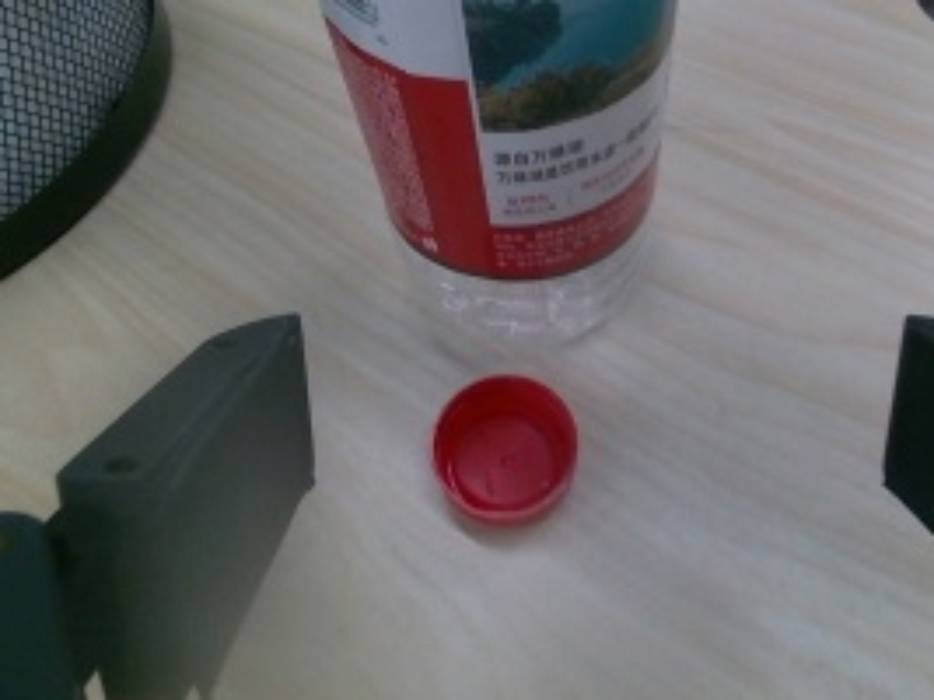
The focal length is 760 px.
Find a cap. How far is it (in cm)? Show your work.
Location: (501, 449)
Edges: (505, 376), (505, 523)
Apparent span = 523 - 376 = 147 px
True span ≈ 3.3 cm
Distance = focal length × true span / apparent span = 760 × 3.3 / 147 = 17.1 cm
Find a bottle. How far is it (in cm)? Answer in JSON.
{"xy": [508, 82], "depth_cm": 12.3}
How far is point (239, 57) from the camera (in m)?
0.258
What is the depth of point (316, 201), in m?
0.223
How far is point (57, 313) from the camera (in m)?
0.207
